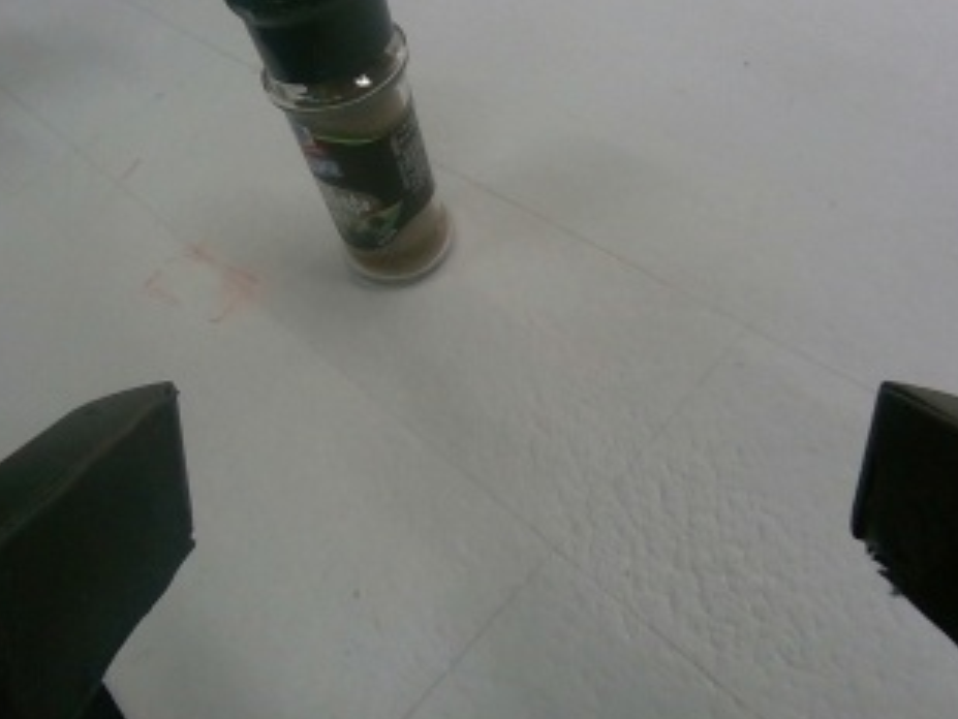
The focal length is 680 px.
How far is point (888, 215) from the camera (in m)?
0.220
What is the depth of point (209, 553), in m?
0.197
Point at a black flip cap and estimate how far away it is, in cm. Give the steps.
Pixel: (320, 32)
Endpoints: (252, 38), (389, 38)
Size in pixels = 389 - 252 = 137 px
Real size ≈ 3.5 cm
Depth = focal length × real size / size in pixels = 680 × 3.5 / 137 = 17.4 cm
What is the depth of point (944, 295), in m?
0.200
